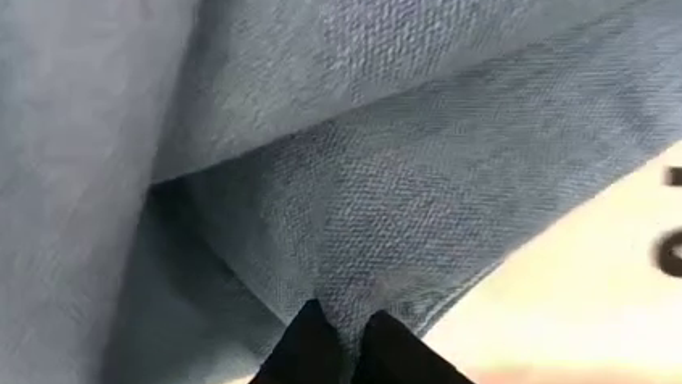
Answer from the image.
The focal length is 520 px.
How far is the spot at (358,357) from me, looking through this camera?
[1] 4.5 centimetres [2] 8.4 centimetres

2

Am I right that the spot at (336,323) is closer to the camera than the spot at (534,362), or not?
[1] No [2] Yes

2

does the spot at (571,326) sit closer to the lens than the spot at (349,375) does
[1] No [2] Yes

1

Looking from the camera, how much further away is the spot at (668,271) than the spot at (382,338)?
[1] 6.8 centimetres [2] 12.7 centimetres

1

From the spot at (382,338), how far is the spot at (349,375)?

0.9 centimetres

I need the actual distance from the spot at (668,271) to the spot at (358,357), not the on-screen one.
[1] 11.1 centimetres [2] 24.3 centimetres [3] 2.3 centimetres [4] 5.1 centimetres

1

